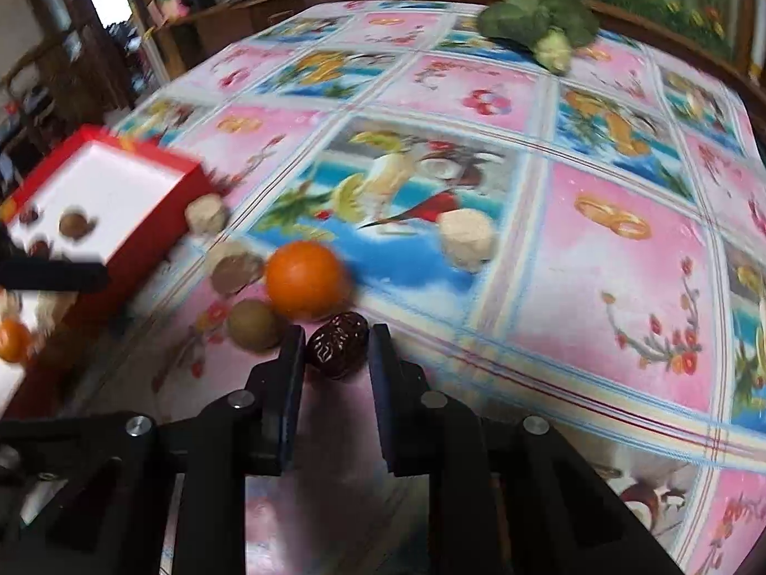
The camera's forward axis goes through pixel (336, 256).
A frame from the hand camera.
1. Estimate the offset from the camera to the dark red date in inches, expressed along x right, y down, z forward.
0.1, 1.4, 4.8
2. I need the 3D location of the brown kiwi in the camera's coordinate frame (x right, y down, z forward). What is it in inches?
-1.2, 1.1, 5.1
